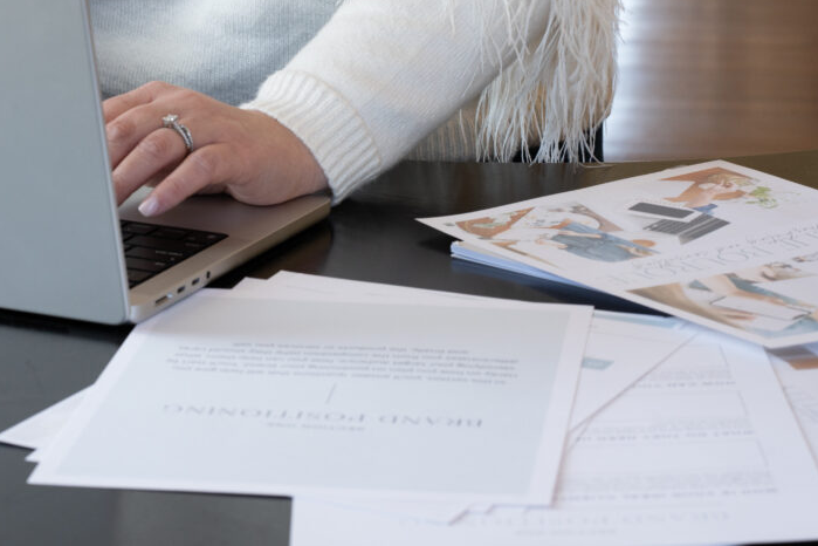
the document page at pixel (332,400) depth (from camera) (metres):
0.96
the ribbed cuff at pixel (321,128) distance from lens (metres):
1.26
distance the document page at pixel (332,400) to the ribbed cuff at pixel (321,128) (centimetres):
32
